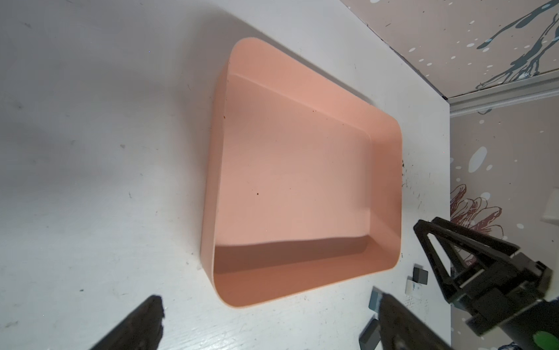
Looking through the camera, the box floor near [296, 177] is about 9.6 in away.
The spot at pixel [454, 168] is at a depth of 25.2 in.
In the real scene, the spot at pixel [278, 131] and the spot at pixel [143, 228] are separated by 5.7 in, point to point.
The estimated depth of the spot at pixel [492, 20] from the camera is 15.5 in.
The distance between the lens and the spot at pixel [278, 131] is 9.1 in.
